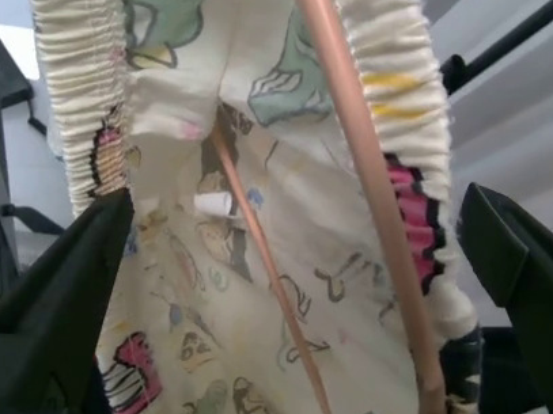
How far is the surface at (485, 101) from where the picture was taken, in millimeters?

1088 millimeters

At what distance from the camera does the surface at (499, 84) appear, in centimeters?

104.2 centimeters

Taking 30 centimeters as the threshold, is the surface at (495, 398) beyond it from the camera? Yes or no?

yes

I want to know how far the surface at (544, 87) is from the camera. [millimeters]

991 millimeters

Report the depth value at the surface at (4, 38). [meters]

1.106 meters

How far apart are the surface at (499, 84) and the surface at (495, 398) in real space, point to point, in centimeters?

80.2 centimeters

